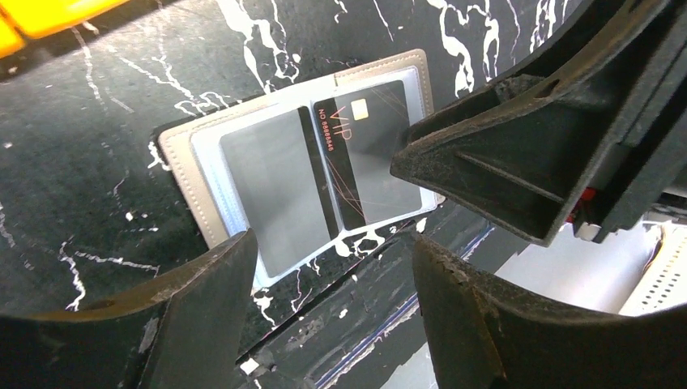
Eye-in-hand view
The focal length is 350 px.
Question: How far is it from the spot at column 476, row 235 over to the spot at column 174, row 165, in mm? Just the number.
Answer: 273

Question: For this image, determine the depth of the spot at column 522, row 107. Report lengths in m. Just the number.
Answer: 0.134

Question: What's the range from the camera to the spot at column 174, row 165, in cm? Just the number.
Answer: 17.4

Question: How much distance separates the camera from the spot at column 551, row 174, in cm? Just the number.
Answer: 14.6

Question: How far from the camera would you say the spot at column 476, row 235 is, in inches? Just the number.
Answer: 13.2

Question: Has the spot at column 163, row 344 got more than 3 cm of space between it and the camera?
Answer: yes

